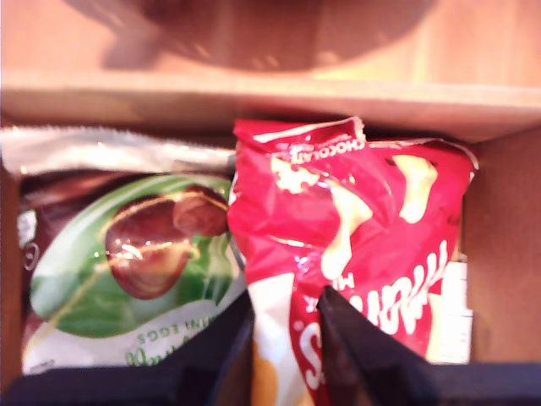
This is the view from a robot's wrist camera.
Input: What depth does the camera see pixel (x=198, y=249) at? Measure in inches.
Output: 4.9 inches
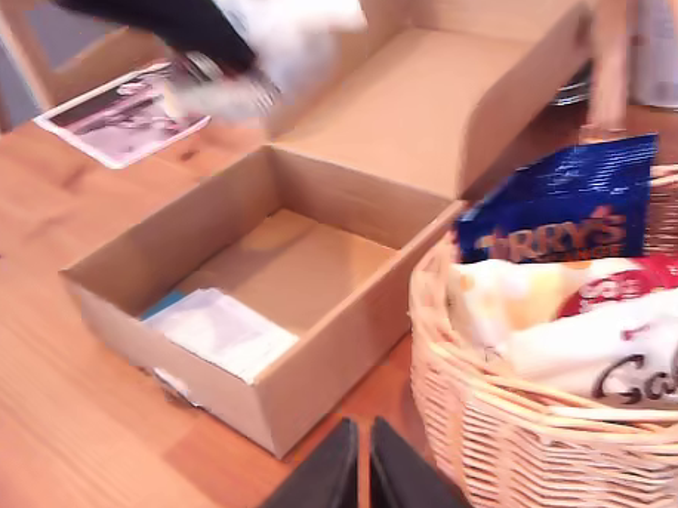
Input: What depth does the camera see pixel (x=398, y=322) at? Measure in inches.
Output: 17.1 inches
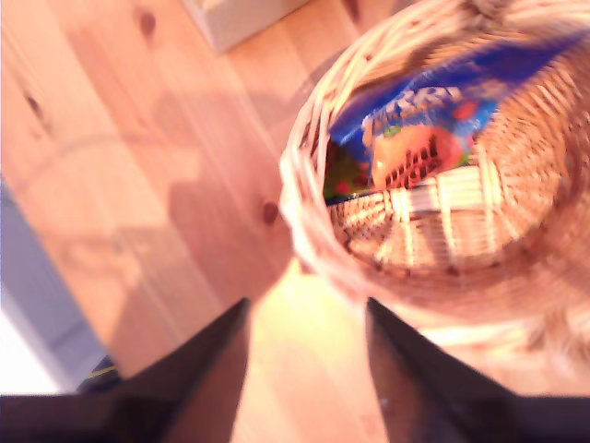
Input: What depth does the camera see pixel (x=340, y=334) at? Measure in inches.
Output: 12.2 inches
